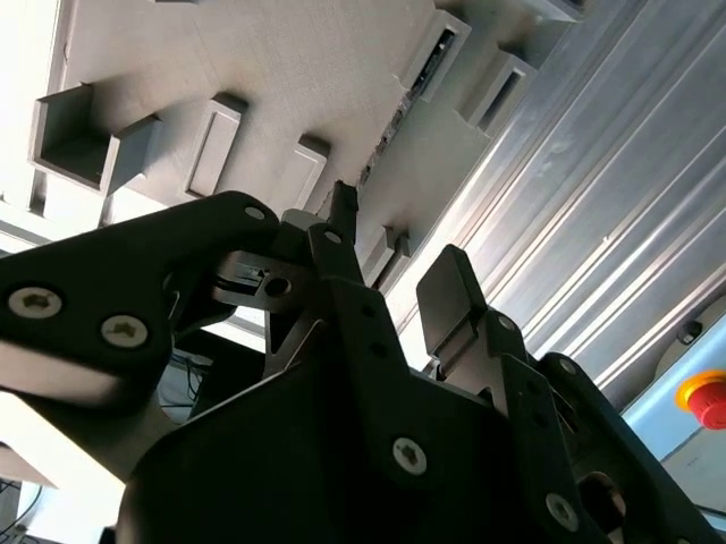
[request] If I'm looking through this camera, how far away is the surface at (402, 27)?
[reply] about 21.0 centimeters
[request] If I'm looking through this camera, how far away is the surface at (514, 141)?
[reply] about 24.2 centimeters
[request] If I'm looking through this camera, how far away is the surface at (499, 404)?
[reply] about 9.0 centimeters
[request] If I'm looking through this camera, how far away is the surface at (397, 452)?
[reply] about 6.6 centimeters
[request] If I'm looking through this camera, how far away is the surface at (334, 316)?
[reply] about 8.8 centimeters
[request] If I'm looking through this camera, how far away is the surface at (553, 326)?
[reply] about 30.8 centimeters
